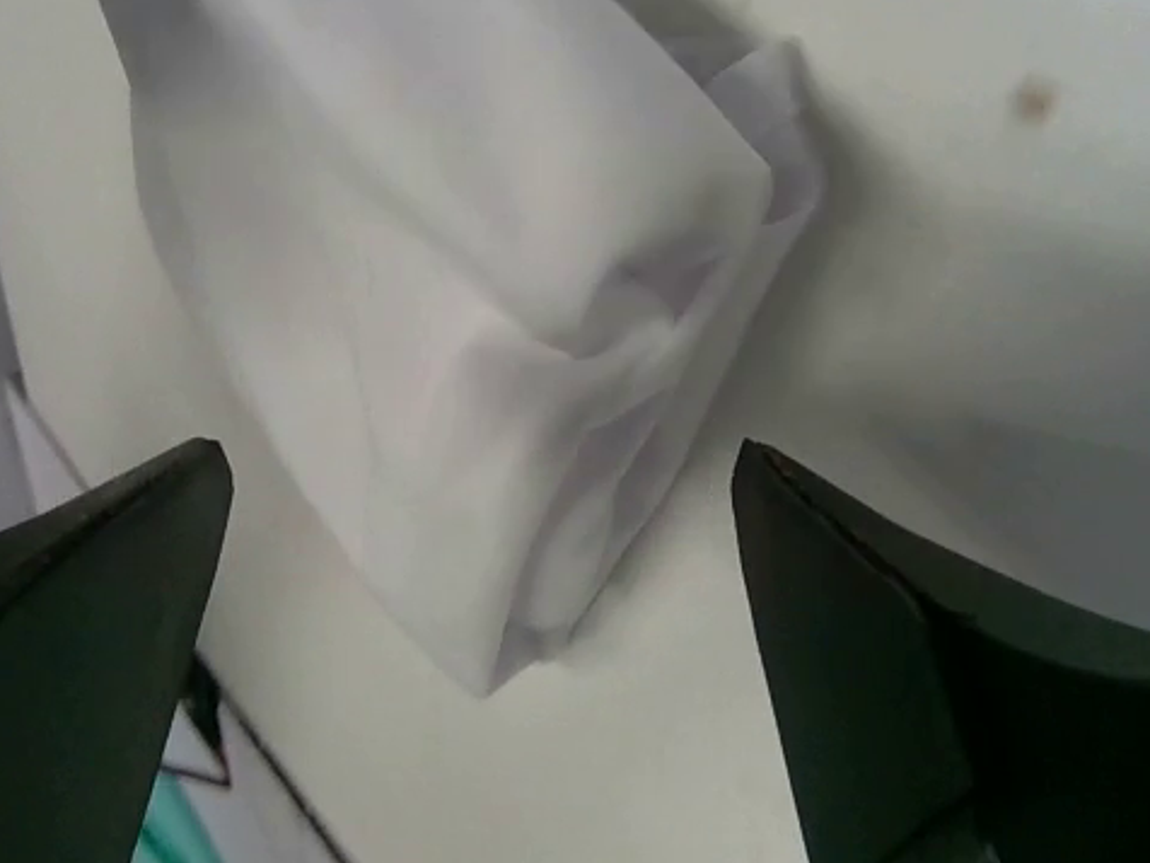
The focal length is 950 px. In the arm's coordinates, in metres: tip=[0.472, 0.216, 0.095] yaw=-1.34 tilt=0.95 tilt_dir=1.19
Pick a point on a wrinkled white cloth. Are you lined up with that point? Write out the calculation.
Wrinkled white cloth: at (474, 242)
Where the gripper would land if lowered straight down: (634, 397)
Gap right in the picture ~ -0.034 m
Gap up in the picture ~ 0.023 m
Picture right, in the arm's axes = (cos(yaw), sin(yaw)) = (cos(-1.34), sin(-1.34)) = (0.229, -0.973)
Picture up, in the arm's axes = (-sin(yaw), cos(yaw)) = (0.973, 0.229)
Move = gap right * picture right + gap up * picture up = -0.034 * (0.229, -0.973) + 0.023 * (0.973, 0.229) = (0.015, 0.038) m
New position = tip + move = (0.472, 0.216) + (0.015, 0.038) = (0.487, 0.254) m
Length of the move = sqrt(0.015**2 + 0.038**2) = 0.041 m
Lined up (within 0.02 m)? 0.041 >= 0.02, so no
